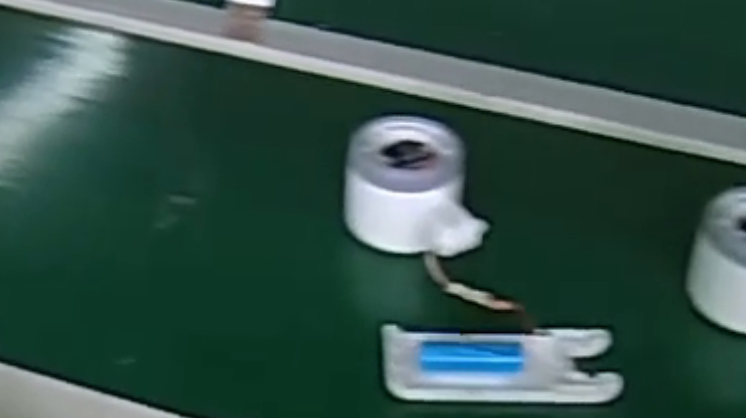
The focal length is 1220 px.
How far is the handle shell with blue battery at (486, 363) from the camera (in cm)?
56.7
